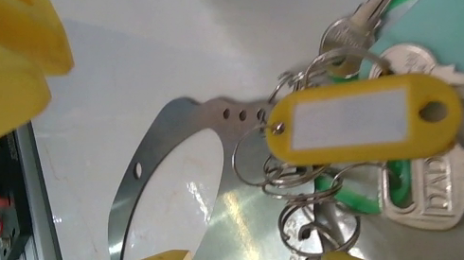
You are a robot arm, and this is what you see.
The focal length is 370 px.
1. Rotate the picture 90 degrees anticlockwise: which edge, top or bottom, is the yellow tag at [392, 116] now closer to?
top
2. A card covers exactly one half of the image, left or right. Which half must it be if the yellow tag at [392, 116] is hidden?
right
